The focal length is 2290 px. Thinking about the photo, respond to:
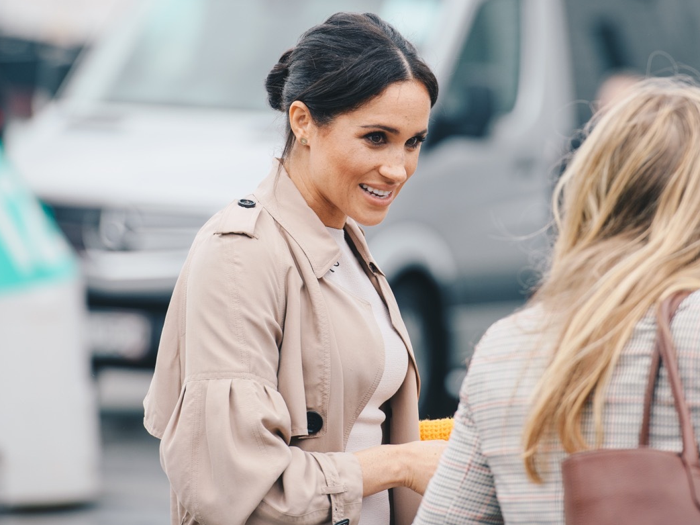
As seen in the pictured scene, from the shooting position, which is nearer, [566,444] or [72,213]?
[566,444]

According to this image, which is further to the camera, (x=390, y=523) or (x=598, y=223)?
(x=390, y=523)

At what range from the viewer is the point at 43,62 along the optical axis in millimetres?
17612

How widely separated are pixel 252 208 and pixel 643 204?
98 centimetres

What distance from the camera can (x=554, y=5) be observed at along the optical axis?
46.7 feet

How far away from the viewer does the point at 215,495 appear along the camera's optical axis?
3772mm

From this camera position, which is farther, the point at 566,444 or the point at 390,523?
the point at 390,523

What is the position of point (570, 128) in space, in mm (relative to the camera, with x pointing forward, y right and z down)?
(14318, 1379, -836)

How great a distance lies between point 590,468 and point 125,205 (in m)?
8.61

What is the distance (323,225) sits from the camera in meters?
4.40

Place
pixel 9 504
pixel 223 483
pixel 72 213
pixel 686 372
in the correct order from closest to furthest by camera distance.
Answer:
pixel 686 372, pixel 223 483, pixel 9 504, pixel 72 213

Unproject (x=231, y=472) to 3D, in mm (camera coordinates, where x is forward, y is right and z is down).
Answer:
(3740, -194, 342)

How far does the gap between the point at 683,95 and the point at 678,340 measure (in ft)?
1.79

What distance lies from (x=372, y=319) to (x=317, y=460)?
0.46 m

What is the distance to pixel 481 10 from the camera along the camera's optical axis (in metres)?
13.3

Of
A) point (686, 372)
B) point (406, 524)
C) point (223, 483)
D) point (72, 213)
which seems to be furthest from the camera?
point (72, 213)

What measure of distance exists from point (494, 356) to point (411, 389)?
107cm

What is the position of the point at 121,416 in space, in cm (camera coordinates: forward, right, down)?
(1311, -130, 88)

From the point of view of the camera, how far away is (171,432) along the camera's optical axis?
153 inches

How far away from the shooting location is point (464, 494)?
3.59 meters

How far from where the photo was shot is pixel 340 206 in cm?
443

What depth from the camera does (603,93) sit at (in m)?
14.8

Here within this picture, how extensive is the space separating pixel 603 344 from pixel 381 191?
1.29m
